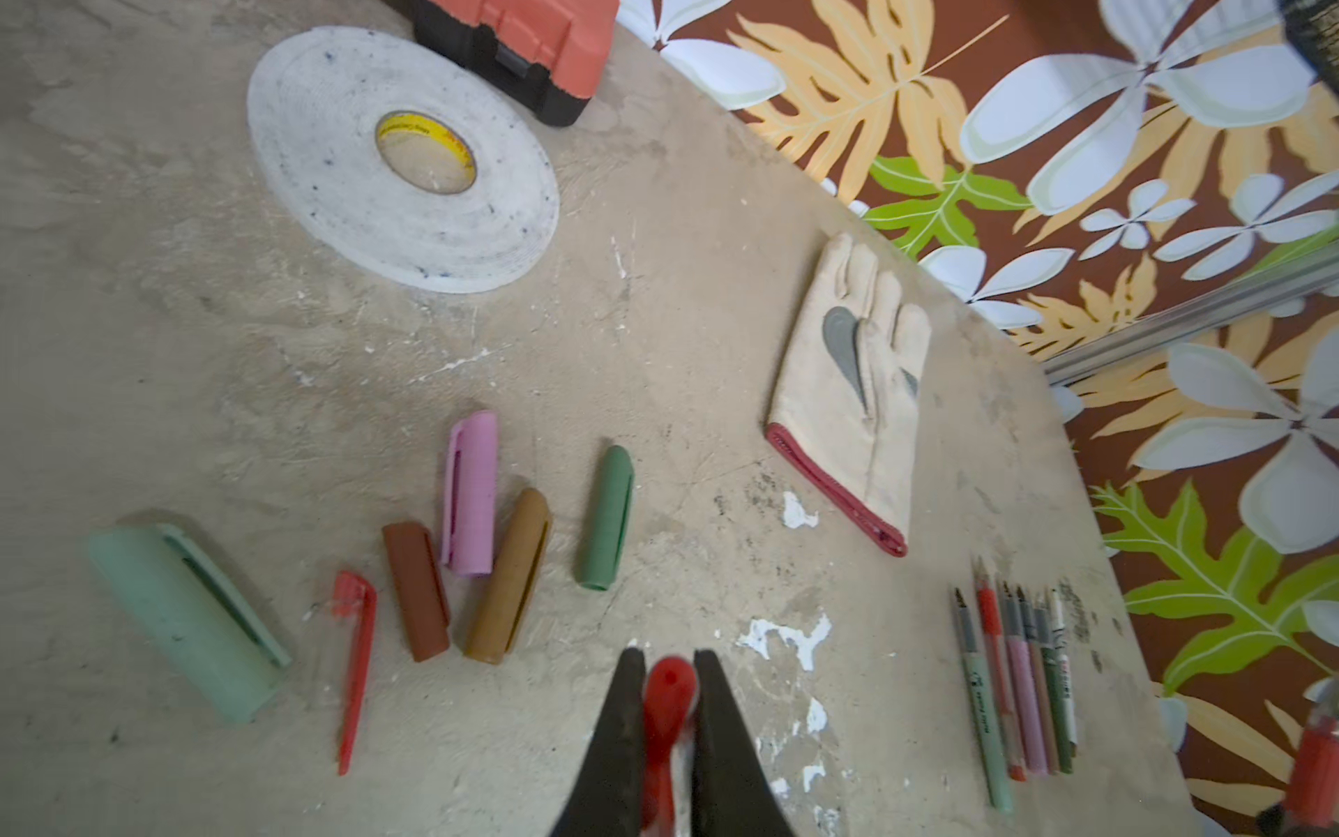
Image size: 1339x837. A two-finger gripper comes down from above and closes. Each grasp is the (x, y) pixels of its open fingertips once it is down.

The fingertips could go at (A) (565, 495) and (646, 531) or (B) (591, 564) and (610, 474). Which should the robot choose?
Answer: A

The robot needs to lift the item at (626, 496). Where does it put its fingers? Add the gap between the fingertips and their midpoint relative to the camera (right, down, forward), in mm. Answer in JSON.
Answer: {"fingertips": [[591, 627], [621, 429]], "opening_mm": 82, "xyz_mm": [-26, 43, 204]}

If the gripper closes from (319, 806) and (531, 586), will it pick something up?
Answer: No

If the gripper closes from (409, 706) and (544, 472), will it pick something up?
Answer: Yes

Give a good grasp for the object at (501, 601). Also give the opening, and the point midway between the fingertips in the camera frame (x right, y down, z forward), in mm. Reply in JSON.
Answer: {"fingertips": [[361, 629], [550, 485]], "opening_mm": 76, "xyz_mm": [-71, 45, 169]}

